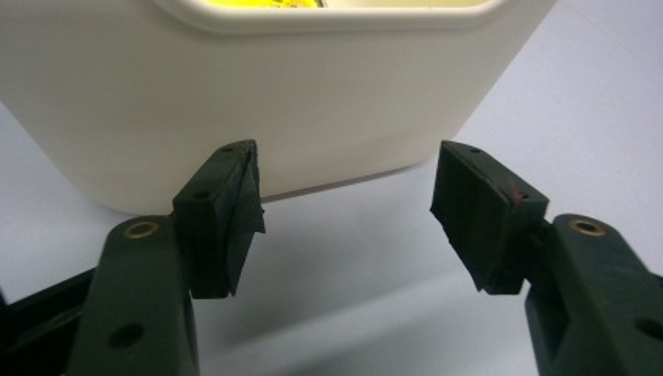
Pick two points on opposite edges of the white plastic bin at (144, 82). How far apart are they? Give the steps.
Physical size ≈ 14.9 cm
Edges: (7, 106), (476, 106)
Apparent size = 476 − 7 = 469 px
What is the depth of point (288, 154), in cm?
11.9
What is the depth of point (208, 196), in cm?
7.5
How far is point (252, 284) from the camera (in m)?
0.125
